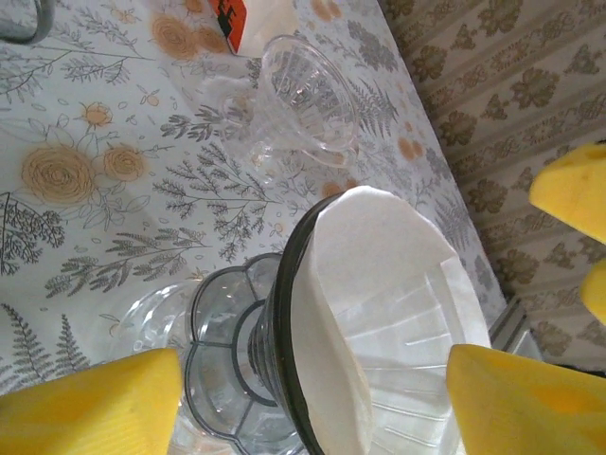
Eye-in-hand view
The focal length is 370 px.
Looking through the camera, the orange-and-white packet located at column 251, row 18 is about 34 cm away.
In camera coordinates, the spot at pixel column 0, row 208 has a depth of 21 cm.
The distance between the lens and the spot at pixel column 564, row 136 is 59 cm.
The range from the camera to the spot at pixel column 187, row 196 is 29 cm.
